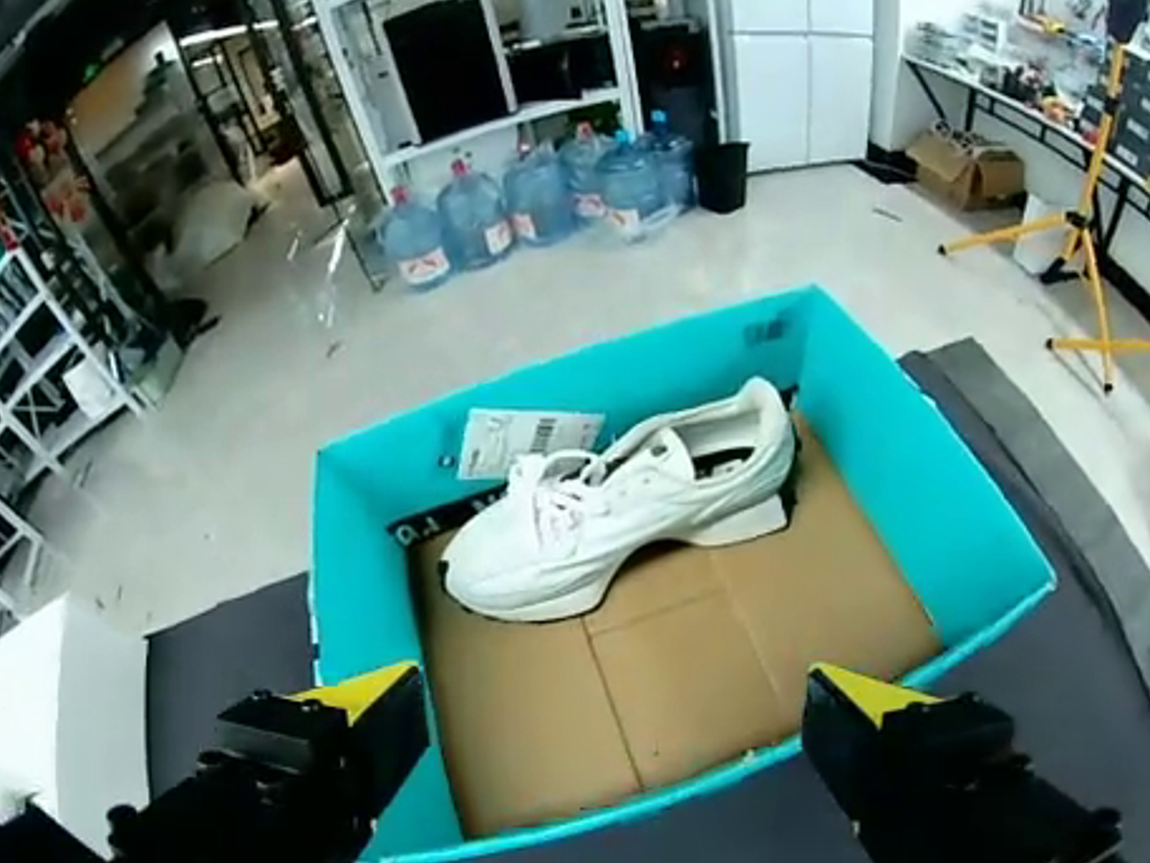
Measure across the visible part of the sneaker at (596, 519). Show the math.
Real size ~ 27.7 cm
Edges: (445, 572), (796, 451)
Size in pixels = sqrt((796 - 445)**2 + (572 - 451)**2) = 371 px
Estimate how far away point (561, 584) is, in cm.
37.5
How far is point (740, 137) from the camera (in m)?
2.201
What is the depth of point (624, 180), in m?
1.883
